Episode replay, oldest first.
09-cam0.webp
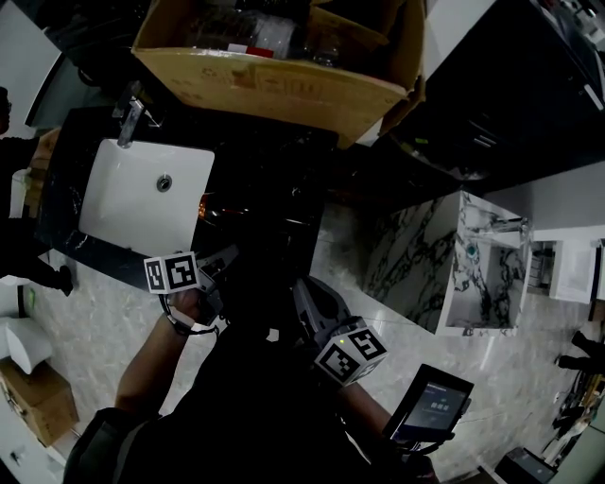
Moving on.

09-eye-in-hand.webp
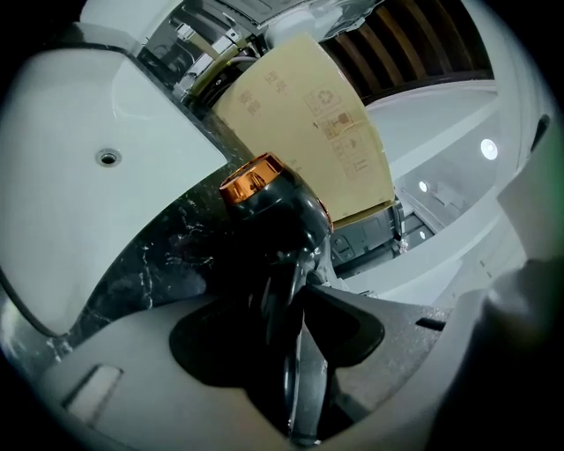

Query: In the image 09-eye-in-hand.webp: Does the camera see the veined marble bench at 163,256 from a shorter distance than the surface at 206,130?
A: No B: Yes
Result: B
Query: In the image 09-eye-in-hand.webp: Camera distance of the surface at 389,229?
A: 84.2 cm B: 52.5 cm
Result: A
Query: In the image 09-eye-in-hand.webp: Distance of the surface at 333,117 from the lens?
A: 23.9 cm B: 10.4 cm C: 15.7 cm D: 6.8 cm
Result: A
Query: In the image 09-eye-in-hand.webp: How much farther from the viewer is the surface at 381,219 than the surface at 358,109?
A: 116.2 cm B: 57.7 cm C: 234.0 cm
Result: B
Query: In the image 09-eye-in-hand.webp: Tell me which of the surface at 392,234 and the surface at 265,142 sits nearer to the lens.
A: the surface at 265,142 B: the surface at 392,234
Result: A
